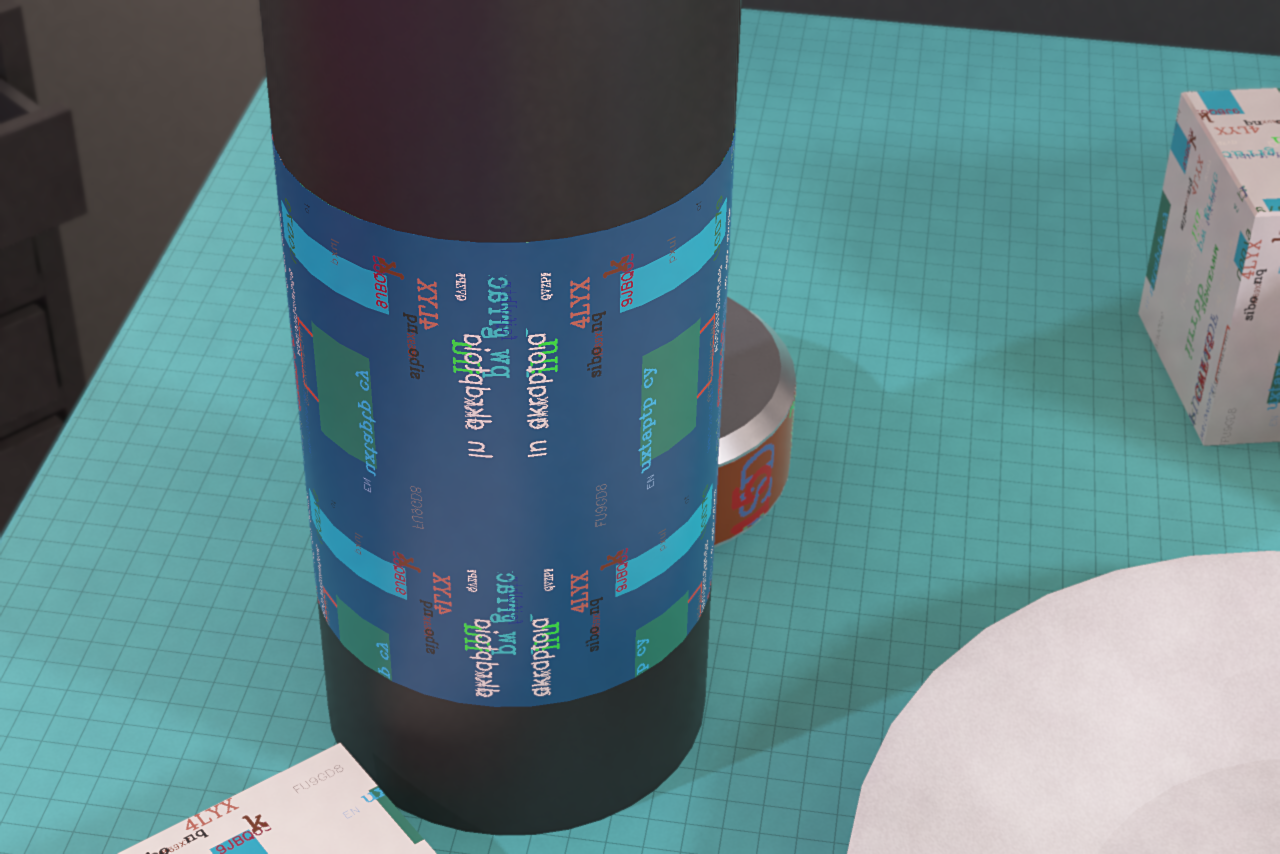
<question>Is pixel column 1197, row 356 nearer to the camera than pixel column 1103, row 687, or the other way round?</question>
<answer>pixel column 1103, row 687</answer>
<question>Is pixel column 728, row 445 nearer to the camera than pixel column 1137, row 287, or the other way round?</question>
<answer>pixel column 728, row 445</answer>
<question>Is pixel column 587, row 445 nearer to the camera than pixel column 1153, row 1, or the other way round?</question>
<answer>pixel column 587, row 445</answer>
